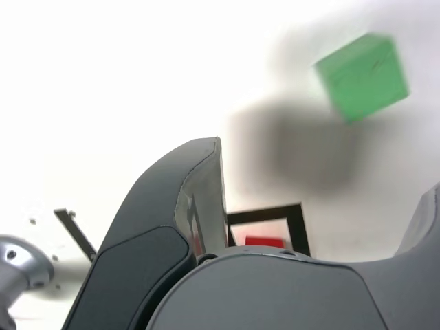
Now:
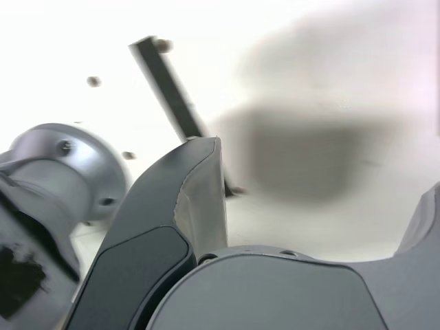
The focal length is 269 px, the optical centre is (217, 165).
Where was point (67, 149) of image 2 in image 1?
[13, 256]
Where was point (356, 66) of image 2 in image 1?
hidden
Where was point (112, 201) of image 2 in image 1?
[42, 283]
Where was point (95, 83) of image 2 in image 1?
[33, 222]
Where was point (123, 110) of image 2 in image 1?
[50, 237]
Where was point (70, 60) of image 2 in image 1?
[18, 210]
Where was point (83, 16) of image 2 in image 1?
[26, 195]
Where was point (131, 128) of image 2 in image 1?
[55, 246]
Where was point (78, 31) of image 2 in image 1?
[23, 200]
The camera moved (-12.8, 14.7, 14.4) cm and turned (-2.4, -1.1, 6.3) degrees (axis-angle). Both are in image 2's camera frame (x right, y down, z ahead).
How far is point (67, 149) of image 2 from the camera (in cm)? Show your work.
In image 1: (13, 256)
Lens distortion: small
Corrected for the turn = (13, 256) rotated by (2.4, 1.1, -6.3) degrees = (34, 263)
Disparity in y = 263 - 149 = 114 px
Pixels from centre = 263 - 165 = 98 px
Depth = (focal length * move down - pixels from centre * move ahead) / disparity = (269 * 14.7 - 98 * 14.4) / 114 = (3954.3 - 1411.2) / 114 = 2543.1 / 114 = 22.3 cm
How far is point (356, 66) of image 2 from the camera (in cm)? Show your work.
In image 1: hidden, so can't triangulate
Estimated depth ~ 18.0 cm
